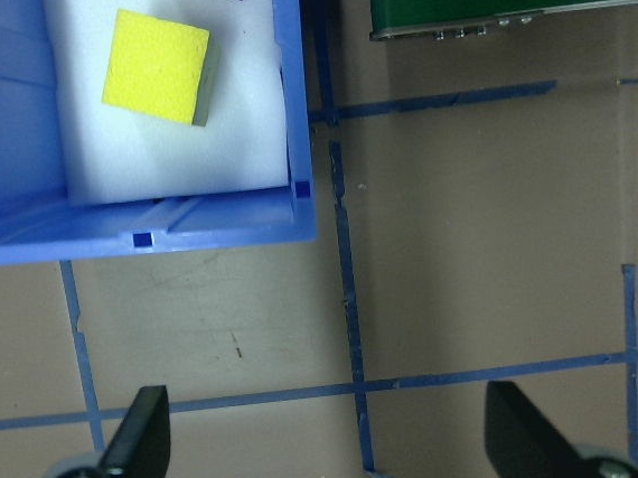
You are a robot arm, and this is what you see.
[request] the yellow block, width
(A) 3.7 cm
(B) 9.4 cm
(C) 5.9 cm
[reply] (C) 5.9 cm
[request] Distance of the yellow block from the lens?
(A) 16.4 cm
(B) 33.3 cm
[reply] (B) 33.3 cm
